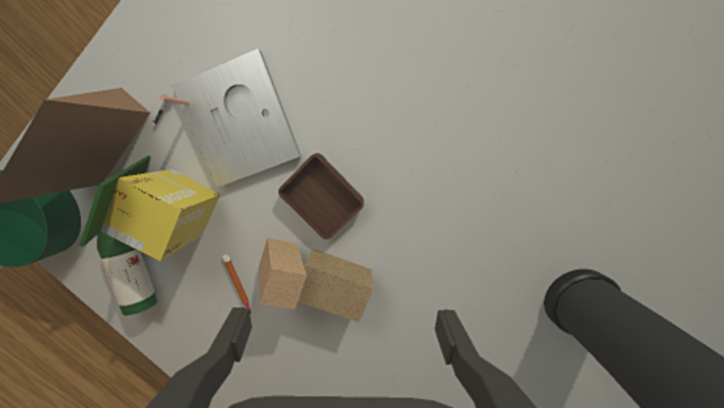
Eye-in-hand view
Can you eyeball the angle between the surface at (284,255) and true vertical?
approx. 0 deg
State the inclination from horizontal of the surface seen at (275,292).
approx. 19 deg
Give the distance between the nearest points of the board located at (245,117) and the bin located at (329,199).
approx. 0.3 inches
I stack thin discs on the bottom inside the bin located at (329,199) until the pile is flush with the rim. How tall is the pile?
approx. 0.8 inches
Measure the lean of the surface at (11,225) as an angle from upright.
approx. 90 deg
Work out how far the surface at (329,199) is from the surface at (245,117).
approx. 5.7 inches
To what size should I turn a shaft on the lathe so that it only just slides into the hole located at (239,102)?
approx. 1.6 inches
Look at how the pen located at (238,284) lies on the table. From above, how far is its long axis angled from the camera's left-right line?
approx. 72 deg
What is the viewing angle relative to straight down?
approx. 11 deg
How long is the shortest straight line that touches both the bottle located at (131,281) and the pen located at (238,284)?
approx. 4.2 inches
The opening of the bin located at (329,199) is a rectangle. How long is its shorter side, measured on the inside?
approx. 2.5 inches
